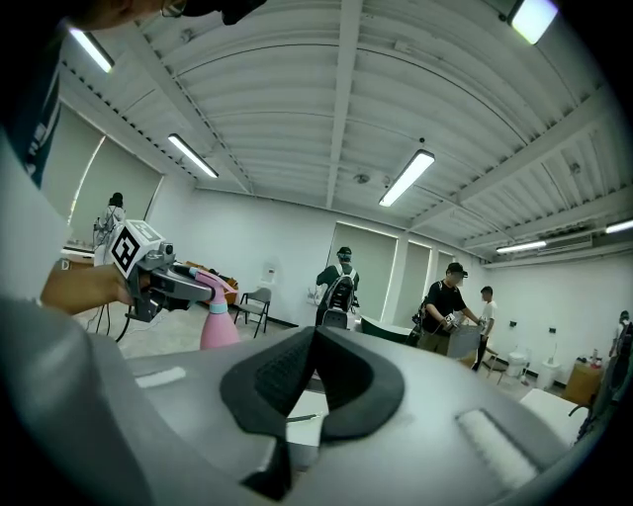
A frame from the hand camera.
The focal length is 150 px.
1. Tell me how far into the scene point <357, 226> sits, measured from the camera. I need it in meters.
The depth is 3.487 m.
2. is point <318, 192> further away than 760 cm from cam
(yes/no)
no
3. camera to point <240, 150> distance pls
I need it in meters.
About 2.112 m.
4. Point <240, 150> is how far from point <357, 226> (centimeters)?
roughly 289.1 cm
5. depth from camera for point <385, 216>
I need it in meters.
I'd estimate 3.197 m.
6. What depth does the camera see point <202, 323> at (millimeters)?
It's 2054 mm away.
